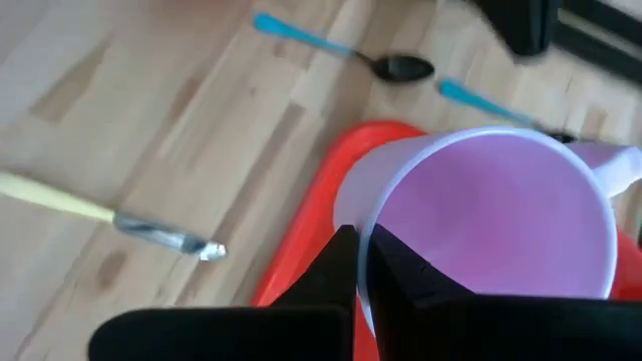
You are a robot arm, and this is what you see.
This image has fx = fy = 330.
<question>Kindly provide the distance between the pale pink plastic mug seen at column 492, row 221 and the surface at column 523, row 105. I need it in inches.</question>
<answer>11.9 in</answer>
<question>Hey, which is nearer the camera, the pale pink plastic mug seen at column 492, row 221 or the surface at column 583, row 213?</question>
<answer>The surface at column 583, row 213</answer>
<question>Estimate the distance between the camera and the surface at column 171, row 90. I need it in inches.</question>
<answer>13.2 in</answer>
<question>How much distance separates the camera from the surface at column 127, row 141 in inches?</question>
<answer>12.5 in</answer>
